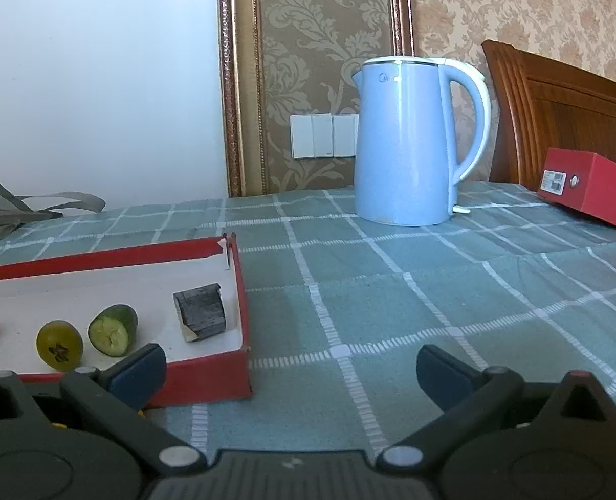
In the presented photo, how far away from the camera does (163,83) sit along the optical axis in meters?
0.73

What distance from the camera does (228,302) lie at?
0.30m

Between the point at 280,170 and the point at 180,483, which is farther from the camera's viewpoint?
the point at 280,170

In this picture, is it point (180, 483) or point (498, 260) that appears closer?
point (180, 483)

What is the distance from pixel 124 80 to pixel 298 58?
38.0 centimetres

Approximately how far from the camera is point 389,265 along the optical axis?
38.3 centimetres

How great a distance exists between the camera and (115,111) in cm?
72.3

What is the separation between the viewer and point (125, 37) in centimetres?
67.4

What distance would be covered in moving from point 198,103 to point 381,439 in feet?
2.52

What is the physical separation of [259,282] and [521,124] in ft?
2.50

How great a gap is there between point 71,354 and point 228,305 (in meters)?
0.13

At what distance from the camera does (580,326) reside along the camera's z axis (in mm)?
250

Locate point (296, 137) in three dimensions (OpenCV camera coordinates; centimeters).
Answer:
(-2.2, -22.5, 74.4)

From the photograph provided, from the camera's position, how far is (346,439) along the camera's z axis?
17.5 cm

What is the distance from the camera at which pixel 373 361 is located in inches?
9.26

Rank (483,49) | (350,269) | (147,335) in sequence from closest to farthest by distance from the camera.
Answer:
(147,335) → (350,269) → (483,49)

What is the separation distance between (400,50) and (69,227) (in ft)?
2.41

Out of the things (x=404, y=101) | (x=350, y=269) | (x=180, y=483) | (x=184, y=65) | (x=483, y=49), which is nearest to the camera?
(x=180, y=483)

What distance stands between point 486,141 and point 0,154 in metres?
1.01

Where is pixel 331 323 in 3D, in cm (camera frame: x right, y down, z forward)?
(1.8, 5.5, 28.2)

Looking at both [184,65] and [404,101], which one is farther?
[184,65]

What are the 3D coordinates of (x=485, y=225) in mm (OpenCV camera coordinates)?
(252, -36, 501)

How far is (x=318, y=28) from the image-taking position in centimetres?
68.3
